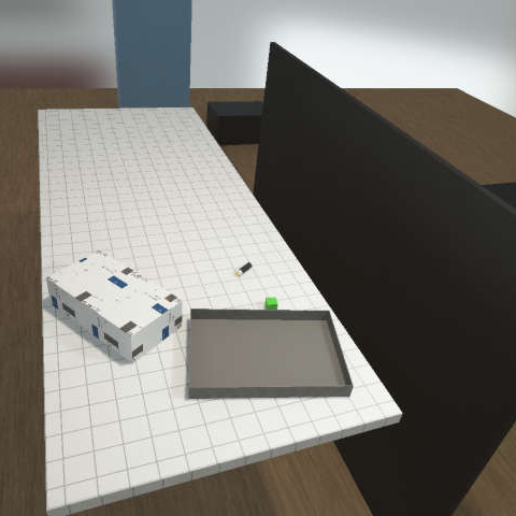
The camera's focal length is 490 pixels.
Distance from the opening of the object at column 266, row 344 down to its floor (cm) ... 2.8 cm
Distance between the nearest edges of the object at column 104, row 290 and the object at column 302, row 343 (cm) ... 1.6 cm
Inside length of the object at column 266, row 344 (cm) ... 28.9 cm
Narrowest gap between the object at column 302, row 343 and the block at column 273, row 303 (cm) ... 2.3 cm
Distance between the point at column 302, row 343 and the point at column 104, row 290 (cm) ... 40.4 cm
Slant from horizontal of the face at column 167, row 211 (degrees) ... 0°
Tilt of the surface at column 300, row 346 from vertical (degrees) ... 90°
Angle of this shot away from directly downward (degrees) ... 54°
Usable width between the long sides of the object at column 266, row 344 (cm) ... 19.7 cm
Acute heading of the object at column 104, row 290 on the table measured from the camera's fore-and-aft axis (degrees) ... 59°
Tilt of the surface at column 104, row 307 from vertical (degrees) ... 90°
